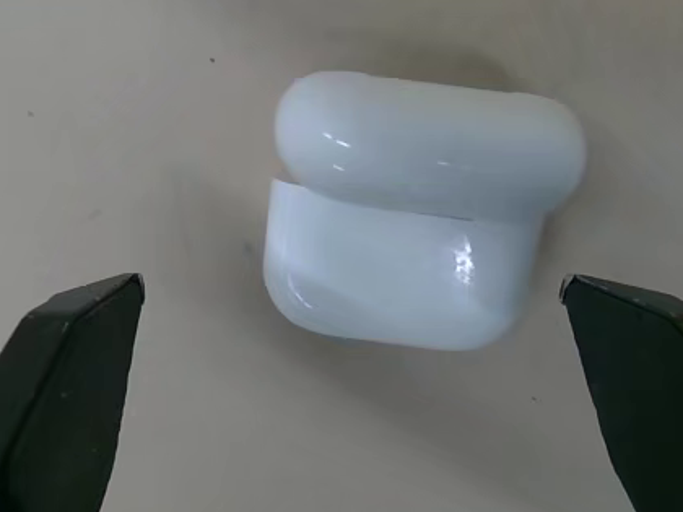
The camera is separated from the white case at column 417, row 218 by eleven centimetres.
The vector from the spot at pixel column 366, row 319 to the white case at column 417, row 218 has a length of two centimetres.
The 3D distance between the spot at pixel column 43, row 410 and the spot at pixel column 503, row 108 comes to eight centimetres.
Between the spot at pixel column 366, row 319 and the spot at pixel column 88, row 364, the one more in the foreground is the spot at pixel column 88, row 364.
